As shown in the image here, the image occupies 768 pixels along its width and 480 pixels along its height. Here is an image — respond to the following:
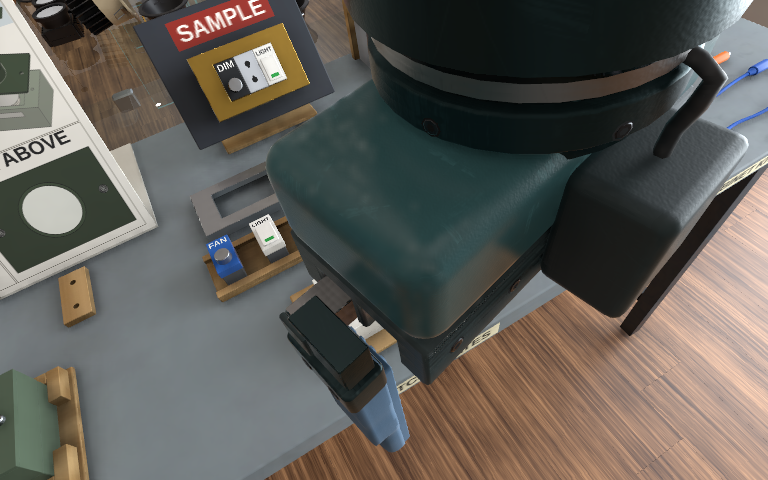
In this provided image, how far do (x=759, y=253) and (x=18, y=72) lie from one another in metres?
1.738

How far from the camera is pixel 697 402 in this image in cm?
110.0

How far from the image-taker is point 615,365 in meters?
1.176

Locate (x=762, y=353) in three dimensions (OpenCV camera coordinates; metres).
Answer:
(0.979, 0.294, 1.152)

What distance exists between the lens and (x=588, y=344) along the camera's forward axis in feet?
3.993

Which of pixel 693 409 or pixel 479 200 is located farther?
pixel 693 409

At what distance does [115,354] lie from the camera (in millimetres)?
454

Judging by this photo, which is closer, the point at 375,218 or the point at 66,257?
the point at 375,218

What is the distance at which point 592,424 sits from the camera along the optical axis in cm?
109.7

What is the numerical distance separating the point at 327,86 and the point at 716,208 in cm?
72.7

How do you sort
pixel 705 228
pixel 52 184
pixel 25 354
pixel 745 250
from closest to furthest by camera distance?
pixel 25 354
pixel 52 184
pixel 705 228
pixel 745 250

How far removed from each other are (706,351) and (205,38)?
53.13 inches

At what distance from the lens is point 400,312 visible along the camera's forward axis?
0.080 m

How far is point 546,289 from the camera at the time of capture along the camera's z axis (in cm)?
44.5

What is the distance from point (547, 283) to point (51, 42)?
3.764 ft

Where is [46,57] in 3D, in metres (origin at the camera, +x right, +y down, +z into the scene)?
(-0.353, -0.191, 0.465)

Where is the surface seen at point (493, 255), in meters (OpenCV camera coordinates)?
(0.020, 0.003, 0.080)

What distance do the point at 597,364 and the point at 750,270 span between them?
0.565 m

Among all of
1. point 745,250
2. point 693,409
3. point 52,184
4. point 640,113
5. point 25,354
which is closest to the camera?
point 640,113

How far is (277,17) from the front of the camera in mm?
585

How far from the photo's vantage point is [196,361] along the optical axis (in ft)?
1.441

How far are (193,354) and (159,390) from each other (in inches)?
1.68
